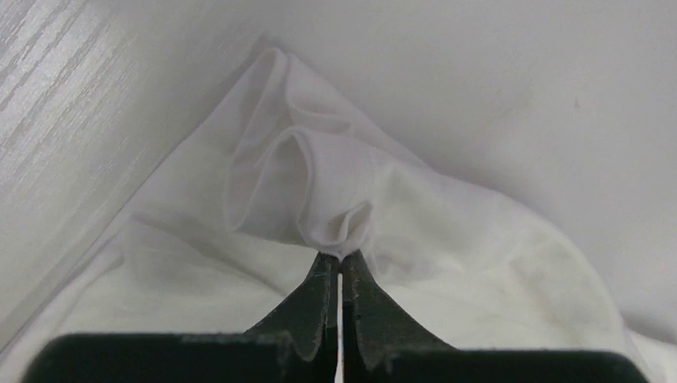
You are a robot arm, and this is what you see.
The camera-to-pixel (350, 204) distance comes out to 15.7 centimeters.
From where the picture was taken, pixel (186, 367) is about 3.2 centimeters away.
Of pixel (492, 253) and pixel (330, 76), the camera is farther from pixel (492, 253).
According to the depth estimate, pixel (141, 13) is 12.2 centimeters from the camera.
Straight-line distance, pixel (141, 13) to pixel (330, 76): 6.1 centimeters.
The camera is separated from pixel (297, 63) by 14.4 centimeters.
